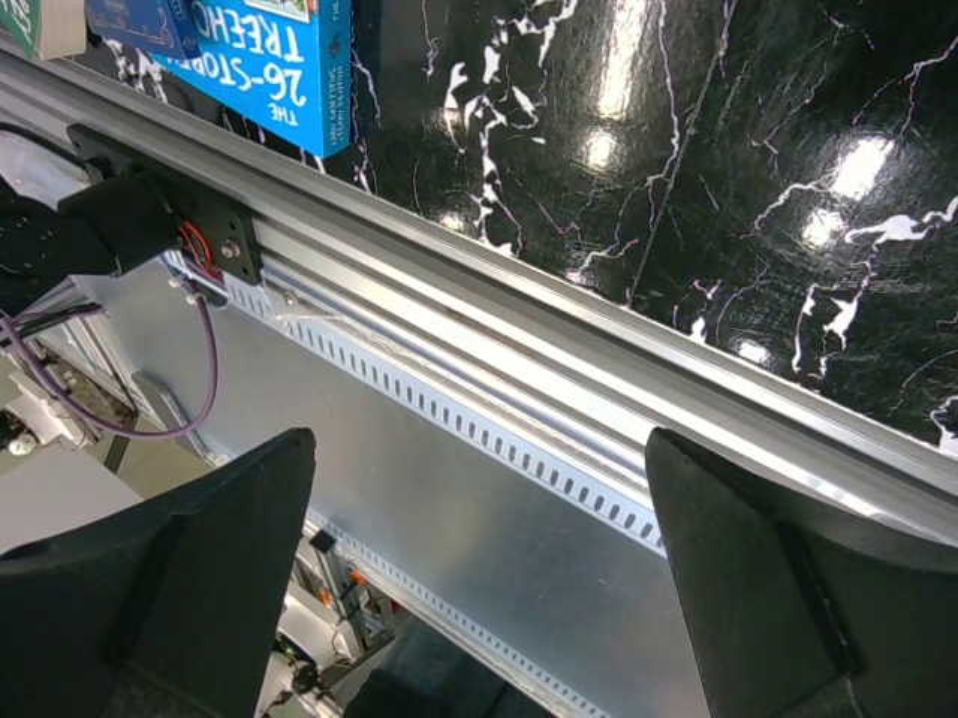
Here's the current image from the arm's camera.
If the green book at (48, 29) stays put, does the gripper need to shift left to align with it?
Yes.
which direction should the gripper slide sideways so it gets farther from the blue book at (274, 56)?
Right.
